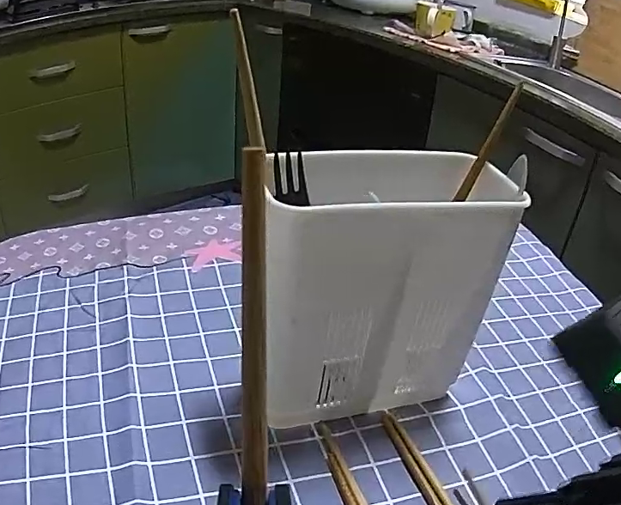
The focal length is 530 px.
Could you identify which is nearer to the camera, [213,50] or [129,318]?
[129,318]

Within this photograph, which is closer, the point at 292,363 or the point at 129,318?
the point at 292,363

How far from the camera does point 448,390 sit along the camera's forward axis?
0.364m

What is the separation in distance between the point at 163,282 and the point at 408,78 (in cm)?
93.2

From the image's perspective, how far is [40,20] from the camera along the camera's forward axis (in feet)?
4.580

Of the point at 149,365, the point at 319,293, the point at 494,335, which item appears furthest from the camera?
the point at 494,335

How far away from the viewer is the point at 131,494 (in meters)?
0.267

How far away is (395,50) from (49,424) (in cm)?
111.2

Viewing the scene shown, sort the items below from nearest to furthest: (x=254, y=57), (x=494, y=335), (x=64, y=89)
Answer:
(x=494, y=335), (x=64, y=89), (x=254, y=57)

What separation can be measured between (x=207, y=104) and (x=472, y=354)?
1625 mm

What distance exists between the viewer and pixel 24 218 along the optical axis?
1.623 meters

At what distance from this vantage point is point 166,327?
0.391 m

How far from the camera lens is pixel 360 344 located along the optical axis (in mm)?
293

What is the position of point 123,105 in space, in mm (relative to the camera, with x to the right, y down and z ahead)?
(-597, -513, 1641)

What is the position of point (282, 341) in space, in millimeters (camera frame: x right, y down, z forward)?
(-15, 46, 274)

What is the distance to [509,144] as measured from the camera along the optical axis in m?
0.993

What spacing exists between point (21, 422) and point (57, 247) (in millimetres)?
218

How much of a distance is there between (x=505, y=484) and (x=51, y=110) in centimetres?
163.2

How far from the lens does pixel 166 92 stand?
5.609ft

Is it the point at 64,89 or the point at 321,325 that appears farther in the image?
the point at 64,89

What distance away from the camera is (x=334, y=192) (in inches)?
11.77

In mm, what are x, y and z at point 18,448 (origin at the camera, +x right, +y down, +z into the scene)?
(-185, 118, 281)

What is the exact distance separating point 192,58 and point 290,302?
64.44 inches
